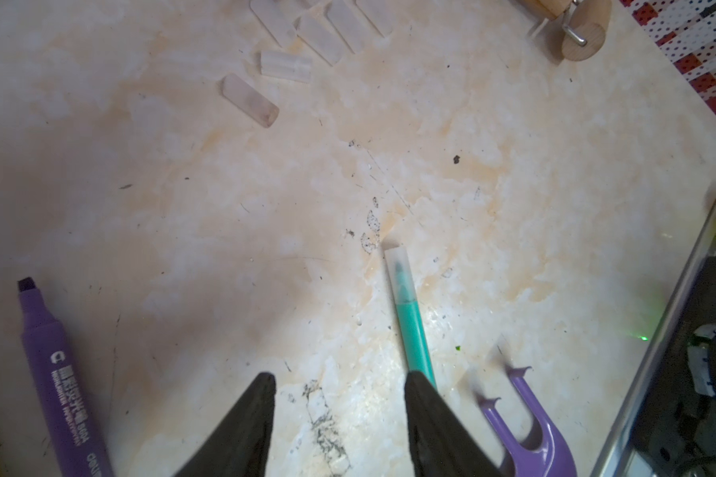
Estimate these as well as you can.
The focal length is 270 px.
In a straight line, how far is the teal pen at [401, 280] from the fingertips? 9.8 centimetres.
Could you tell me how far to the left or right the slim purple marker pen at [78, 443] is from the fingers? Left 13.0 centimetres.
How far ahead of your fingertips is the slim purple marker pen at [78, 443], counting only the way the gripper faces? 1.3 centimetres.
